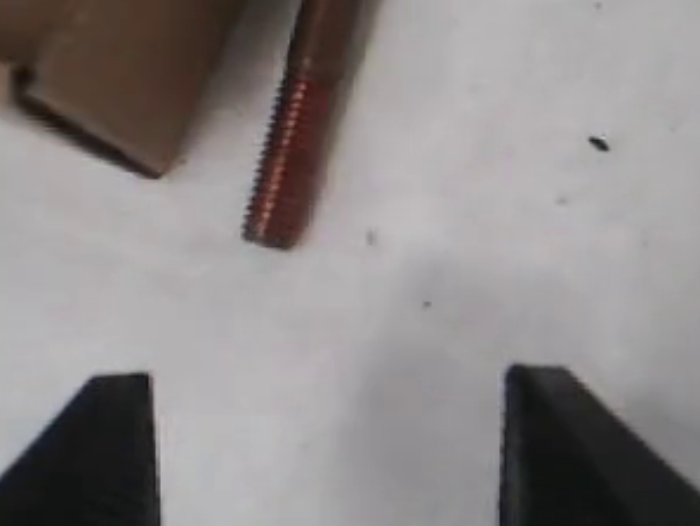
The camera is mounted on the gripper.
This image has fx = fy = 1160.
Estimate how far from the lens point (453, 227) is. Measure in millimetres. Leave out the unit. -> 175
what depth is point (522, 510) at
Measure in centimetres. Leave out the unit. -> 11.2
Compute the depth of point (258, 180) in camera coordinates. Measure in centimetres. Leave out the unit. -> 17.7
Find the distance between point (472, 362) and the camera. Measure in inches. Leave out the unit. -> 6.7
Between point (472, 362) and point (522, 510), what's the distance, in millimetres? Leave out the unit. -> 60
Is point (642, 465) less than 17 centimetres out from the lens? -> yes
